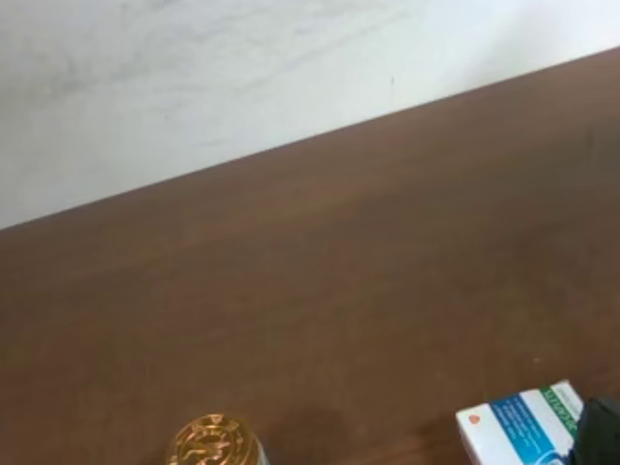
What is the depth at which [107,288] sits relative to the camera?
47.4 centimetres

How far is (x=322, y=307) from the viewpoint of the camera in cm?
39.2

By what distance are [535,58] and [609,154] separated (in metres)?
0.198

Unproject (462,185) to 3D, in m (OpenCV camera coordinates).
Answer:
(0.117, -0.036, 0.474)

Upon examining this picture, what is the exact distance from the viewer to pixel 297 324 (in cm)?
38.3

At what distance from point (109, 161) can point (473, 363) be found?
1.420 feet

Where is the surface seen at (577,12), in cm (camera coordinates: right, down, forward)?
(26.3, -21.7, 59.9)

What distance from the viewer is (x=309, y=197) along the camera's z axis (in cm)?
51.8

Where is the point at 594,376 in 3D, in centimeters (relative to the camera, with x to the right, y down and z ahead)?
(13.7, 6.9, 29.7)

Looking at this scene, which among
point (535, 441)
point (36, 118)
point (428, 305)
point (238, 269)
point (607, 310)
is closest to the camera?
point (535, 441)

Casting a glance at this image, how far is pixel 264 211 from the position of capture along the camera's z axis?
1.701 feet

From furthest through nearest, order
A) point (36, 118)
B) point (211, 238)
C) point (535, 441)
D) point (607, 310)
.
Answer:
point (36, 118)
point (211, 238)
point (607, 310)
point (535, 441)

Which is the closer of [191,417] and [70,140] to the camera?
[191,417]

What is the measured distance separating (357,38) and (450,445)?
0.414m

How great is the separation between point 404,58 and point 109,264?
342 mm

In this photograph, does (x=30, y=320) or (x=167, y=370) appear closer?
(x=167, y=370)

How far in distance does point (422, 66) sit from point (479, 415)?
424 millimetres

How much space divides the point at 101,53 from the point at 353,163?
0.257 metres

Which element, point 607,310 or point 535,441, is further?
point 607,310

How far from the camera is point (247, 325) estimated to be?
1.289 feet

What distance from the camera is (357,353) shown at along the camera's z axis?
348mm

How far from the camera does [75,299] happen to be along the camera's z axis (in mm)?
472

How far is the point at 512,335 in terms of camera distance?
332 millimetres
